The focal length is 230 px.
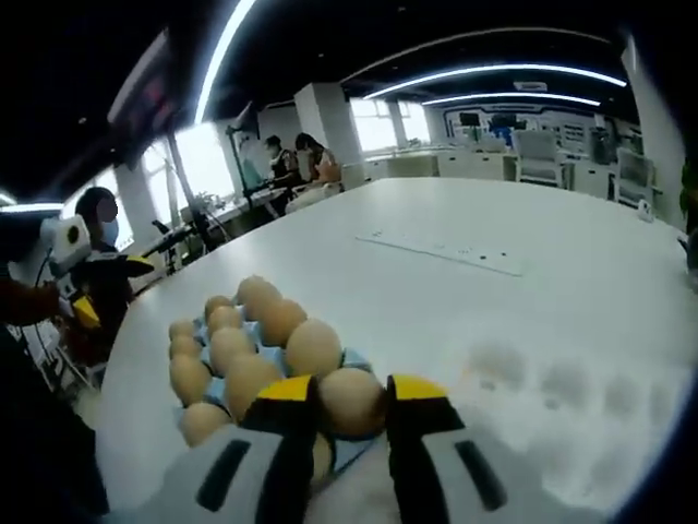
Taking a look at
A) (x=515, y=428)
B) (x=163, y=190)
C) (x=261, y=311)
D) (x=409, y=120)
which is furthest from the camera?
(x=409, y=120)

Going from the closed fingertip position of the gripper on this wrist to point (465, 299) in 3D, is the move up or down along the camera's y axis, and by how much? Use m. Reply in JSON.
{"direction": "up", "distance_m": 0.026}

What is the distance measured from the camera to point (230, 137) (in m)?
1.467

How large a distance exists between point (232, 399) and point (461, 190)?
69.7 centimetres

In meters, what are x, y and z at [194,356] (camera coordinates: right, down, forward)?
(-0.135, 0.074, 0.152)

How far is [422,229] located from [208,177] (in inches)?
176.26

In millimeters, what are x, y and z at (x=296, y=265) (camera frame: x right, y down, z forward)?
(-93, -7, 374)

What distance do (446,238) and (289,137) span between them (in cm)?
498.3

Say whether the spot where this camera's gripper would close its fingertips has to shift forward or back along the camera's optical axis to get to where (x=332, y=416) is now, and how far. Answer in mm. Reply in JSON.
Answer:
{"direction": "back", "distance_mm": 43}

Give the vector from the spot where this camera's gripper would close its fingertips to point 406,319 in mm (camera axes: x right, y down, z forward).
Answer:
(39, -9, 80)

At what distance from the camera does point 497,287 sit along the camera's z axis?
208mm

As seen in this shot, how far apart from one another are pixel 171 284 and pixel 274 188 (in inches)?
77.23

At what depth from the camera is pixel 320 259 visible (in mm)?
376

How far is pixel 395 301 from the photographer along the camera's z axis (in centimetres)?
23.4

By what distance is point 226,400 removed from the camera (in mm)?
117

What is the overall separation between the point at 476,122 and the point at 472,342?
5.756 m

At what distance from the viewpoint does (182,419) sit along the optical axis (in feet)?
0.307

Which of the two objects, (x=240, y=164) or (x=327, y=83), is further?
(x=327, y=83)

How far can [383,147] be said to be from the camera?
5.070 metres

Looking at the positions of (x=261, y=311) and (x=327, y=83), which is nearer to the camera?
(x=261, y=311)

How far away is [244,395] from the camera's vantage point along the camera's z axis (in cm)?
10.9

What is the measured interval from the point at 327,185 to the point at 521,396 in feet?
7.221

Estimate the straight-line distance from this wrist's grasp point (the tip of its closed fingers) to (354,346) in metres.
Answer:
0.067

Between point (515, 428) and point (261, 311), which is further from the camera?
point (261, 311)

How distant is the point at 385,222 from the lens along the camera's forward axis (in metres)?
0.466

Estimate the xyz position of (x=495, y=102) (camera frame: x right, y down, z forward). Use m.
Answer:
(3.939, -4.614, 4.067)

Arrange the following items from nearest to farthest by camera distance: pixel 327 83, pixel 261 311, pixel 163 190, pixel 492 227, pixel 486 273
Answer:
pixel 261 311 → pixel 486 273 → pixel 492 227 → pixel 163 190 → pixel 327 83
